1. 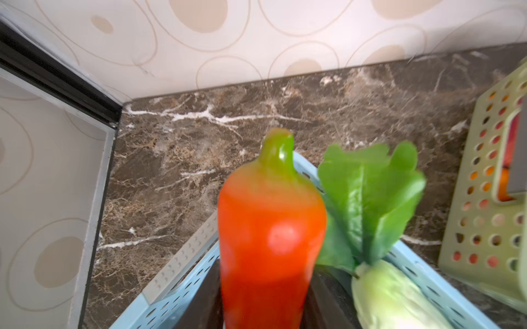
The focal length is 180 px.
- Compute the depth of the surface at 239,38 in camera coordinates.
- around 0.224 m
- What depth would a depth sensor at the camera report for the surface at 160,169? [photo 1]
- around 0.248 m
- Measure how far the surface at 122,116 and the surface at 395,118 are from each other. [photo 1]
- around 0.378 m
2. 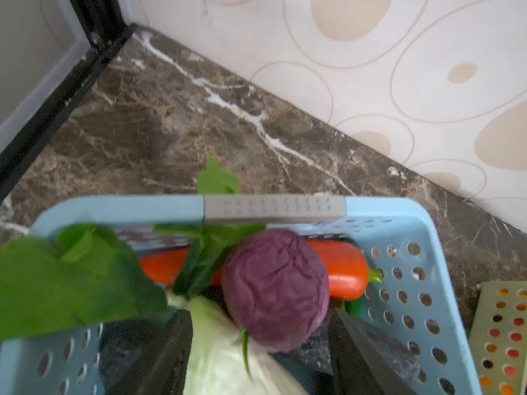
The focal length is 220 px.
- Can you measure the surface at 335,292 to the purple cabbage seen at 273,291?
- around 0.074 m
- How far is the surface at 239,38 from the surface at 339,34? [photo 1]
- around 0.122 m
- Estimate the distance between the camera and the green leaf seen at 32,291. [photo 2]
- around 0.074 m
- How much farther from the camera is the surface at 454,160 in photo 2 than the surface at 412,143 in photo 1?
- 0.051 m
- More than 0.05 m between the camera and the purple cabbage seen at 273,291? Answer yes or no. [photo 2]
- yes
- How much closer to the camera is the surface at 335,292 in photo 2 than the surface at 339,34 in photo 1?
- 0.067 m
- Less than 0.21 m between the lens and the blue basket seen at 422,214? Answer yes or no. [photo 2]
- yes
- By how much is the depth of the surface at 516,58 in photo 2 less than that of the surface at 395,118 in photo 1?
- 0.052 m
